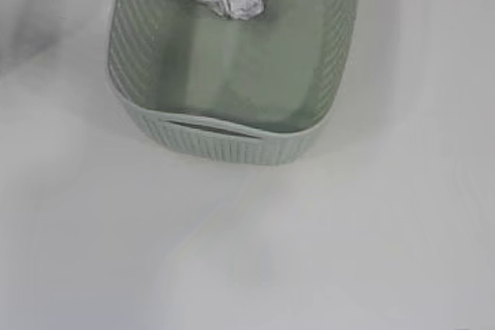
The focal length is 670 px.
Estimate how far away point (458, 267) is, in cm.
49.8
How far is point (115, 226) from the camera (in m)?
0.480
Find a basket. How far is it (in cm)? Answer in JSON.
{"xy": [219, 88], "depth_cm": 52.1}
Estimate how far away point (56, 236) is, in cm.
47.3
